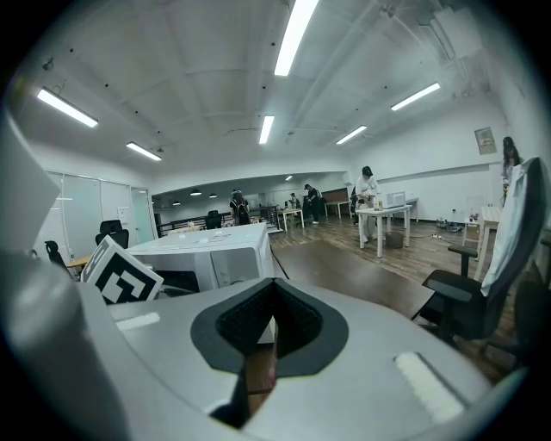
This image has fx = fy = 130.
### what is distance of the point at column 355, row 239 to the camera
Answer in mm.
Maybe 2828 mm.

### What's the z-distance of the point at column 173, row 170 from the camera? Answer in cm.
Maybe 386.5 cm.

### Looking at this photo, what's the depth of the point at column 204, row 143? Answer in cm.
Depth: 398.6 cm.

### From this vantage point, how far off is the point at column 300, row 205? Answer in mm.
5449 mm from the camera.

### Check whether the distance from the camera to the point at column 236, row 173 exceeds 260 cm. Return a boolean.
True

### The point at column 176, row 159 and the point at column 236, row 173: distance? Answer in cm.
That's roughly 233.9 cm.

